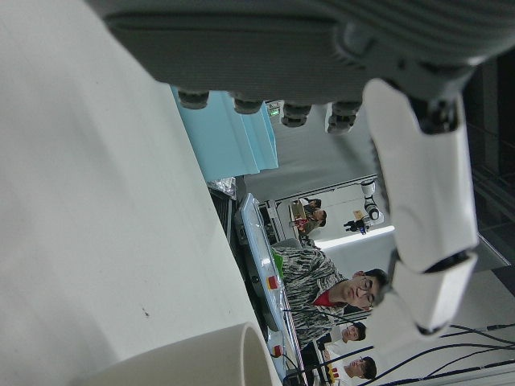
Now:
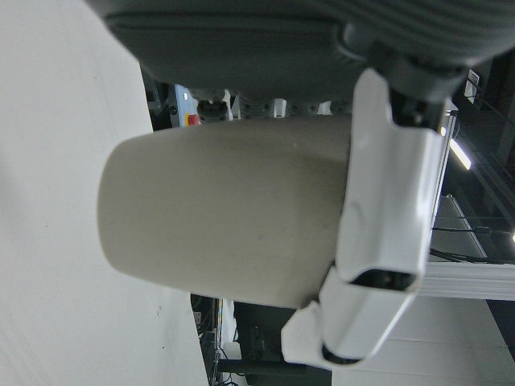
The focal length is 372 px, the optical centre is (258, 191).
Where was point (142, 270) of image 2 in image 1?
out of view
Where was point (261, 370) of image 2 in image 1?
out of view
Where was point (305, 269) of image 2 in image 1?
out of view
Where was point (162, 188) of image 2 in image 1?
out of view
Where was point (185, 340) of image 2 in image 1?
out of view
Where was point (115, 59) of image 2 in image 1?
[230, 280]
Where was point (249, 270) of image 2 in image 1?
out of view
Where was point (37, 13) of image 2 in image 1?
[202, 299]
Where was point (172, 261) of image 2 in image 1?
out of view
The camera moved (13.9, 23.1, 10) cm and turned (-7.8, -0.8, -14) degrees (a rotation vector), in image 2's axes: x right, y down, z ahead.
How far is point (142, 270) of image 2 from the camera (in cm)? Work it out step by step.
In image 1: out of view, so can't triangulate
Depth ≈ 13.1 cm
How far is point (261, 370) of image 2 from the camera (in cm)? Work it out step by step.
In image 1: out of view, so can't triangulate
Depth ≈ 118.2 cm
